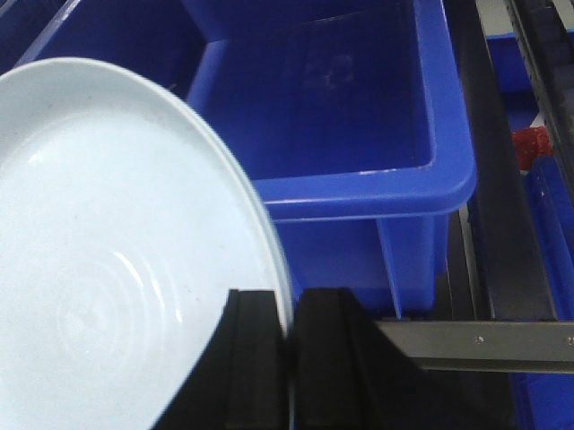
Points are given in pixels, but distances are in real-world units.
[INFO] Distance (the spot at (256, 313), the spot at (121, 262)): 7.2 centimetres.
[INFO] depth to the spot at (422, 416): 6.8 centimetres.
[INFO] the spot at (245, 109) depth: 55.0 centimetres.
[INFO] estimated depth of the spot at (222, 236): 13.8 centimetres.
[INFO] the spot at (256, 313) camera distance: 10.3 centimetres.
